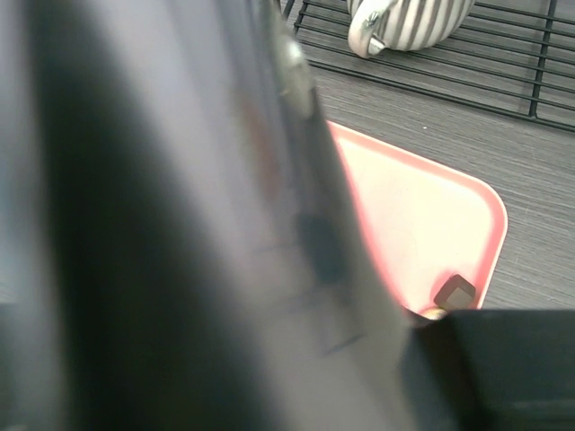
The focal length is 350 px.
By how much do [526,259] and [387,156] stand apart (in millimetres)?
132

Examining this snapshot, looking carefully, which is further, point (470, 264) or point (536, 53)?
point (536, 53)

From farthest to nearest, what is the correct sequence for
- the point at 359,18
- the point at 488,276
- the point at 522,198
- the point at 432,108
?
1. the point at 432,108
2. the point at 522,198
3. the point at 488,276
4. the point at 359,18

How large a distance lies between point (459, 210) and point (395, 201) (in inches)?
1.97

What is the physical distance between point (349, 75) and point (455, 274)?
0.192 m

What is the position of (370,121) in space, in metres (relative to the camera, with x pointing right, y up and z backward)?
(0.071, 0.081, -0.303)

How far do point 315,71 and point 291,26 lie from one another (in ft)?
0.176

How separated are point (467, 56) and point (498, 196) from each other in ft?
0.439

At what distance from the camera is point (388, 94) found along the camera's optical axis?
0.309 metres

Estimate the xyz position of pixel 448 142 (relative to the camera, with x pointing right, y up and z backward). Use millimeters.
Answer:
(134, 61, -294)

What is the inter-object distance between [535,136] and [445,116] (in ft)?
0.244

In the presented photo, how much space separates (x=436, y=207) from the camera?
0.917ft

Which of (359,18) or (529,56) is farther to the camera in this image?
(529,56)

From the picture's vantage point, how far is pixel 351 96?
0.311m

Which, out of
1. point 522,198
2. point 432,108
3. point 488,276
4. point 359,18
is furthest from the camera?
point 432,108

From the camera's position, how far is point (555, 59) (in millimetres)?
302

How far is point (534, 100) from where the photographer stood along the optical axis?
291 millimetres

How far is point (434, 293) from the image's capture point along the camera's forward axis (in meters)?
0.264

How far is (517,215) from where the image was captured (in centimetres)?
27.6

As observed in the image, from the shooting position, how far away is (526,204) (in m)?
0.277

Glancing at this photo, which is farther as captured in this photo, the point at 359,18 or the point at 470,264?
the point at 470,264

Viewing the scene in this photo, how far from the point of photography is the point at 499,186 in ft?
0.927

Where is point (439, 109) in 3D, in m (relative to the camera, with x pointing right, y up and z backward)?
(0.130, 0.092, -0.302)
